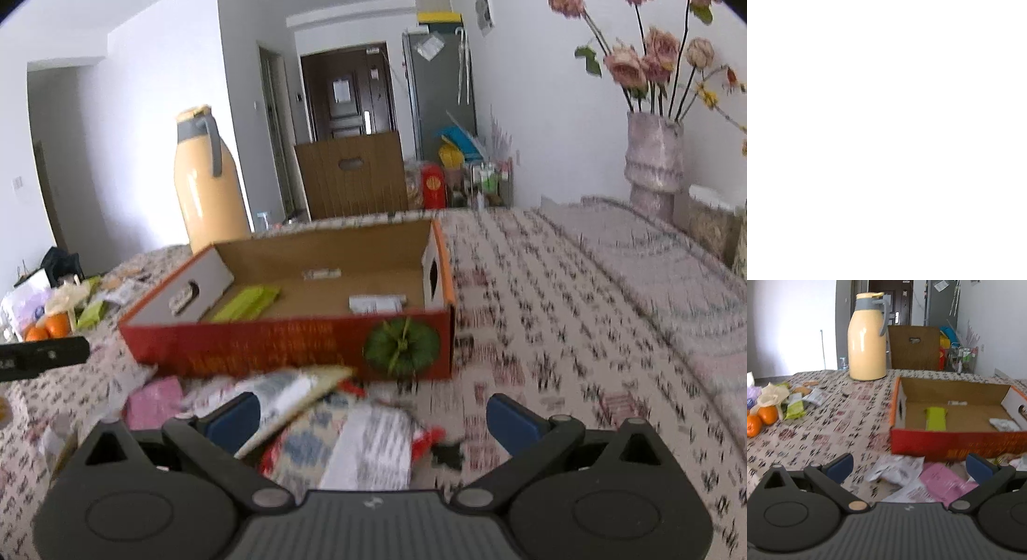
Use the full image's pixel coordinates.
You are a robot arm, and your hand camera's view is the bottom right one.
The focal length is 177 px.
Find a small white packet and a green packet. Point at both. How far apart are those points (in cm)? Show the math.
Small white packet: at (957, 403), depth: about 46.8 cm
Green packet: at (936, 418), depth: about 36.1 cm
Offset in the image plane: about 8.3 cm
Depth offset = 46.8 - 36.1 = 10.7 cm
Distance = sqrt(offset in the image plane^2 + depth offset^2) = sqrt(8.3^2 + 10.7^2) = 13.5 cm
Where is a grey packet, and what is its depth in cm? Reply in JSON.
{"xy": [1004, 424], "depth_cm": 36.9}
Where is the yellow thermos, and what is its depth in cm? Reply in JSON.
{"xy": [866, 340], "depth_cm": 53.0}
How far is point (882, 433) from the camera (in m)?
0.34
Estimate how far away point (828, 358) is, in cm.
254.7
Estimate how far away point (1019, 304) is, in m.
1.02
